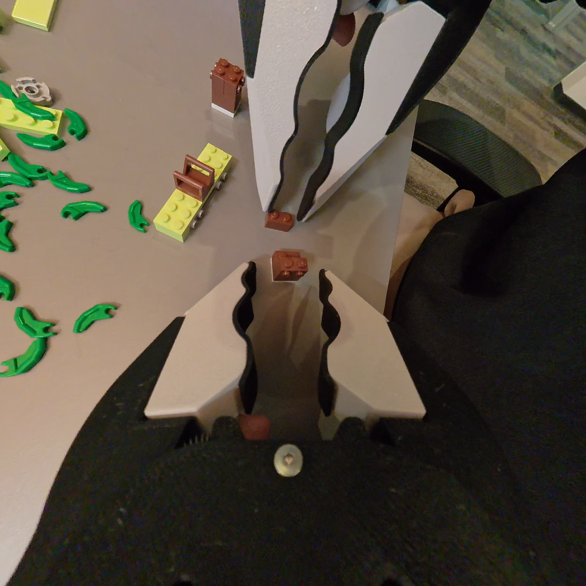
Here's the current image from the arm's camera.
<question>From where this photo was taken, how far away is the brown column at x=226, y=85? Use inches.</question>
<answer>It's 6.2 inches away.</answer>
<question>How far away does the brown bracket at x=289, y=265 sit from the point where this was shot? Use inches.</question>
<answer>5.4 inches from the camera.</answer>
<question>which of the point at x=428, y=405 and the point at x=560, y=138 does the camera see from farther away</question>
<answer>I'd go with the point at x=560, y=138.</answer>
<question>Is the black chair at x=475, y=152 farther from the camera than the small brown brick at x=279, y=219, or is it the other way around?</question>
<answer>It would be the black chair.</answer>
<question>Camera-to-point at x=5, y=520 range? Use inches.</question>
<answer>Around 3.8 inches.</answer>
<question>When you look at this picture and think about how far things are from the camera, which would you say is nearer, the lime plate at x=177, y=212 or the table at x=133, y=73?</question>
<answer>The lime plate is closest.</answer>
